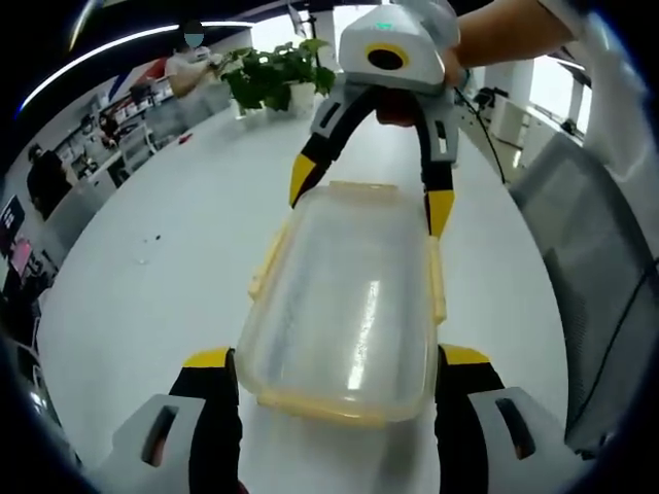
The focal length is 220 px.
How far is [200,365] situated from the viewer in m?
0.074

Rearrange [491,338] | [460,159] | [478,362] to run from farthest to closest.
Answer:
[460,159] > [491,338] > [478,362]

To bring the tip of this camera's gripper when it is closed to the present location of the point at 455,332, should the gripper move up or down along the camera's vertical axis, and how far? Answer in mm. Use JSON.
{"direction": "down", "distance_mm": 27}

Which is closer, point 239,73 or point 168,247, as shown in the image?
point 168,247

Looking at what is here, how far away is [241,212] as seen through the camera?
0.298 metres

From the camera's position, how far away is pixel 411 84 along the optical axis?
11.9 cm

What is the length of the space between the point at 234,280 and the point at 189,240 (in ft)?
0.400

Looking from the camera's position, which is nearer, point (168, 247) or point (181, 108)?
point (168, 247)

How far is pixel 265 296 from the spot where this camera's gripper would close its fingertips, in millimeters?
47

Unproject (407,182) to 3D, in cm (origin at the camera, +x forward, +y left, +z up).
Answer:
(32.0, -11.3, 10.3)

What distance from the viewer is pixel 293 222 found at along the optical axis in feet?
0.577

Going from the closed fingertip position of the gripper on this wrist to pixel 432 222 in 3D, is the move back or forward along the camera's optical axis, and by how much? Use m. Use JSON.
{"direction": "forward", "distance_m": 0.033}

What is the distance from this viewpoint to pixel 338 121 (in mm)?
162

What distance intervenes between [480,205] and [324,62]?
5.579 meters

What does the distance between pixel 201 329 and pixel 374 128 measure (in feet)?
1.822

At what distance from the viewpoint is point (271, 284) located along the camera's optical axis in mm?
138

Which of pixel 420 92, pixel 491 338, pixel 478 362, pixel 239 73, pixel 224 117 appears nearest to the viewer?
pixel 478 362

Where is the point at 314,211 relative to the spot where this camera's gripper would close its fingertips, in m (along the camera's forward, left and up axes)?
(0.065, 0.015, 0.083)

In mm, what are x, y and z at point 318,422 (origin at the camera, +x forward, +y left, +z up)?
(128, 12, -133)

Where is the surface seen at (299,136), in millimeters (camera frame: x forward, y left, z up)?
(480, 88, 273)

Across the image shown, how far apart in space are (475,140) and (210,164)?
3.169 meters

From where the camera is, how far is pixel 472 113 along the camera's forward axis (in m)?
3.151

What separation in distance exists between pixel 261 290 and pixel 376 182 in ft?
0.830

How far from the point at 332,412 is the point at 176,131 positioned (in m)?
3.325

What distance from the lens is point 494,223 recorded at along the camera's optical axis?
25.3 centimetres

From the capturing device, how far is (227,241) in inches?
10.30

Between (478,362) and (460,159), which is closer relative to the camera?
(478,362)
